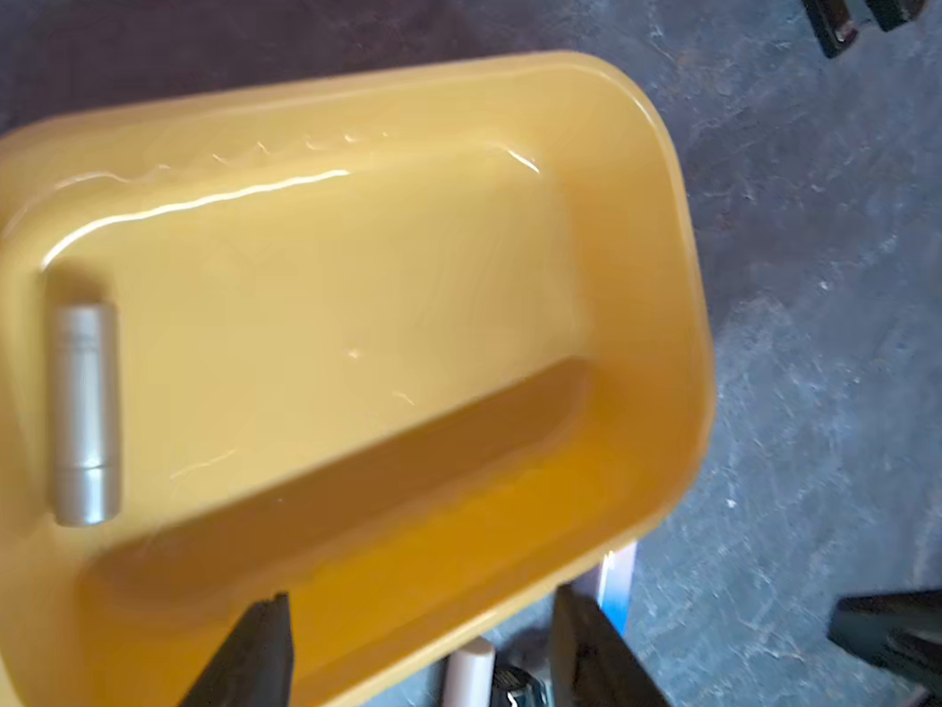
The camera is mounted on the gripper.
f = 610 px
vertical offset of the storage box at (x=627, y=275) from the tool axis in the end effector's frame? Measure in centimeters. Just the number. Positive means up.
-2.5
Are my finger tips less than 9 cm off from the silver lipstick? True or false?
False
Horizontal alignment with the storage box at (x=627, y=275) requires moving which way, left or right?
right
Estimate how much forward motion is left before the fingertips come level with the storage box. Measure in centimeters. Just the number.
17.2
